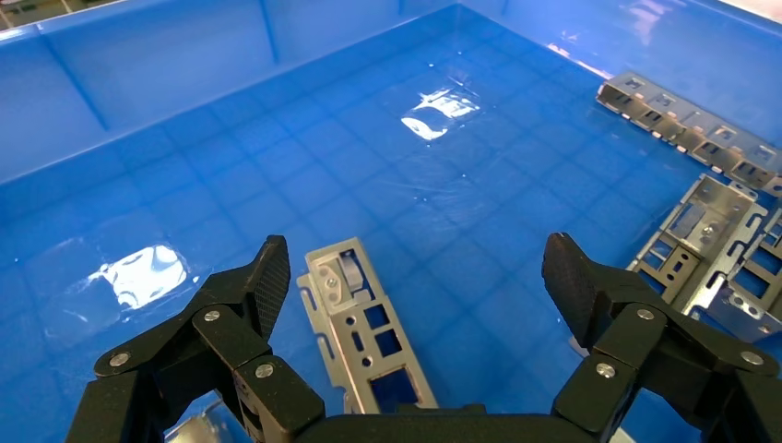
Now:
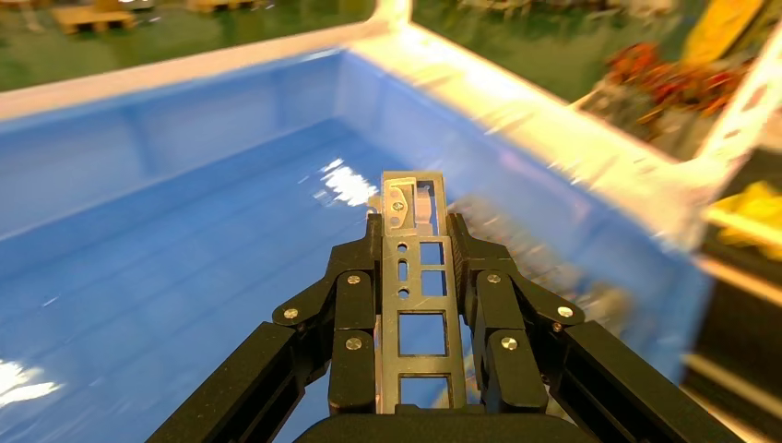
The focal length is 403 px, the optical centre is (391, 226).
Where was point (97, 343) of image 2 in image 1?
[246, 214]
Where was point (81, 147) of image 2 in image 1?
[214, 24]
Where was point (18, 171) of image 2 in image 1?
[163, 48]
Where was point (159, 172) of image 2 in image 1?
[284, 58]
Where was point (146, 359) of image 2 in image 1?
[293, 230]
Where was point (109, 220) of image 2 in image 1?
[242, 105]
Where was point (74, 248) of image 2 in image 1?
[214, 130]
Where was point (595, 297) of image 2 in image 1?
out of view
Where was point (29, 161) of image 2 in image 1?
[170, 38]
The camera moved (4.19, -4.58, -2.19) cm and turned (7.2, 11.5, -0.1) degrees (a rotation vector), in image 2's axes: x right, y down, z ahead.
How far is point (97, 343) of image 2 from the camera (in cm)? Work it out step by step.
Match in image 1: (246, 214)
Lens distortion: small
Without the rotation = (246, 214) rotated by (-7.2, -11.5, 0.1) degrees = (145, 266)
Shift in y = 266 - 343 = -77 px
Pixels from centre = 266 - 226 = 40 px
Depth = (focal length * move down - pixels from centre * move ahead) / shift = (403 * (-4.58) - 40 * (-2.19)) / (-77) = (-1845.74 - (-87.6)) / (-77) = -1758.14 / (-77) = 22.8 cm
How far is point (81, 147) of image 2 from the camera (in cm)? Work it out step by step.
Match in image 1: (214, 24)
Lens distortion: small
Without the rotation = (214, 24) rotated by (-7.2, -11.5, 0.1) degrees = (121, 65)
Shift in y = 65 - 147 = -82 px
Pixels from centre = 65 - 226 = -161 px
Depth = (focal length * move down - pixels from centre * move ahead) / shift = (403 * (-4.58) - (-161) * (-2.19)) / (-82) = (-1845.74 - 352.59) / (-82) = -2198.33 / (-82) = 26.8 cm
